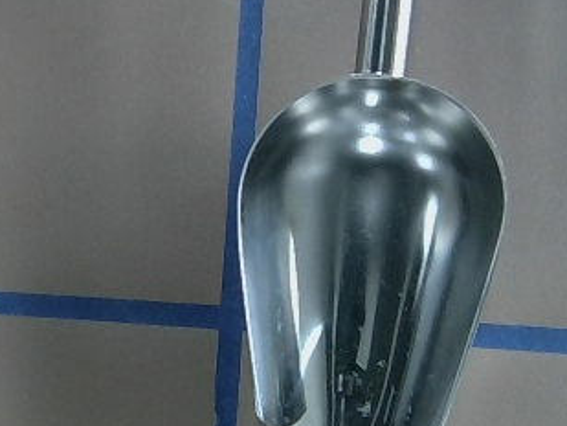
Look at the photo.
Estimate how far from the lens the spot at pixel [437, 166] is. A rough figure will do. approximately 12 inches
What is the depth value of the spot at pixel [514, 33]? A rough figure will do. approximately 14 inches
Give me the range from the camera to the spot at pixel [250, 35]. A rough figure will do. approximately 14 inches
